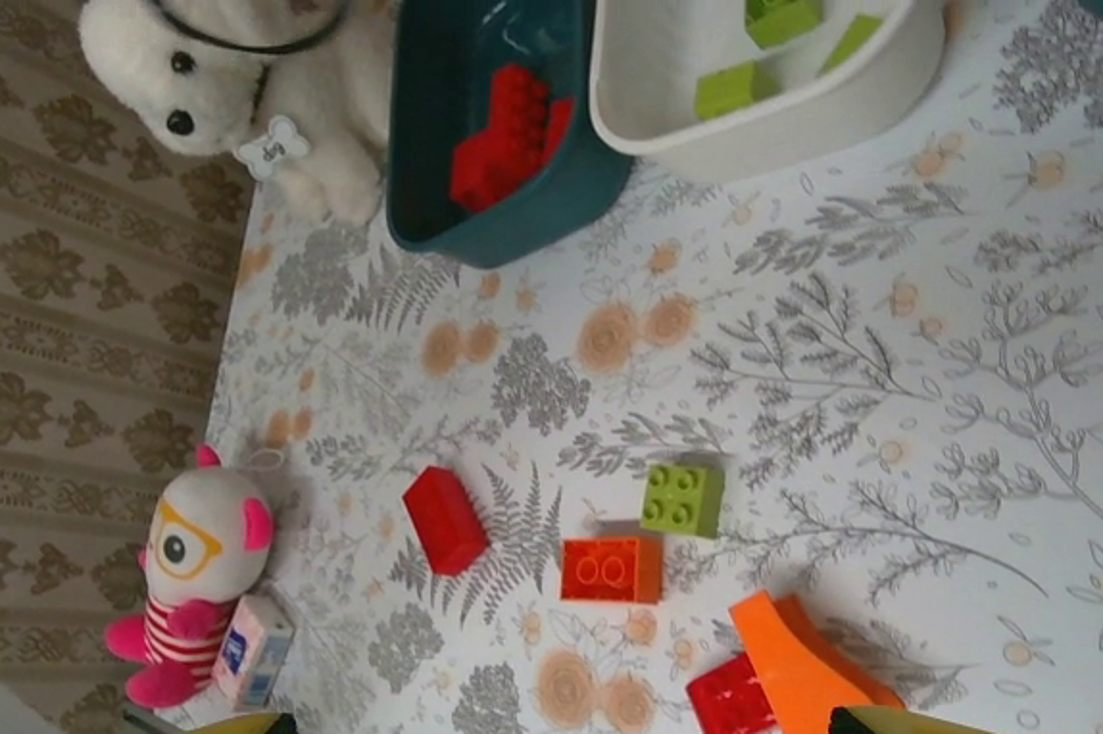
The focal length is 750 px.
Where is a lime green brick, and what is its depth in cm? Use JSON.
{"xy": [681, 492], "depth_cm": 35.3}
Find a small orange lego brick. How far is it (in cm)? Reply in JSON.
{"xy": [617, 569], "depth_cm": 36.9}
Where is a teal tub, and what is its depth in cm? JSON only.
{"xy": [456, 41], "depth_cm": 55.1}
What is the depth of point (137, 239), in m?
0.770
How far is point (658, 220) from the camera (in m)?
0.420
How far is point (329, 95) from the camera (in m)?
0.575
